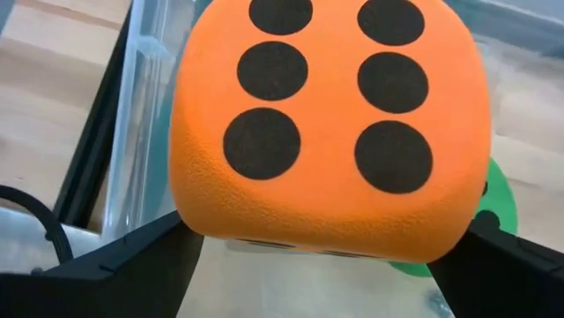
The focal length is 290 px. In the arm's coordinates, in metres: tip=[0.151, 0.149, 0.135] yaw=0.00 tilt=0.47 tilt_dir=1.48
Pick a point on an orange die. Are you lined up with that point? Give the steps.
Orange die: at (330, 124)
Where the gripper would land: (310, 211)
Error right in the picture: about -0.002 m
Error up in the picture: about 0.022 m
Picture right, in the arm's axes = (cos(yaw), sin(yaw)) = (cos(0.00), sin(0.00)) = (1.000, 0.000)
Picture up, in the arm's axes = (-sin(yaw), cos(yaw)) = (0.000, 1.000)
Move = error right * picture right + error up * picture up = -0.002 * (1.000, 0.000) + 0.022 * (0.000, 1.000) = (-0.002, 0.022) m
Target = tip + move = (0.151, 0.149) + (-0.002, 0.022) = (0.149, 0.171) m
Length of the move = sqrt((-0.002)^2 + 0.022^2) = 0.022 m
Lined up (within 0.02 m)? 0.022 >= 0.02, so no
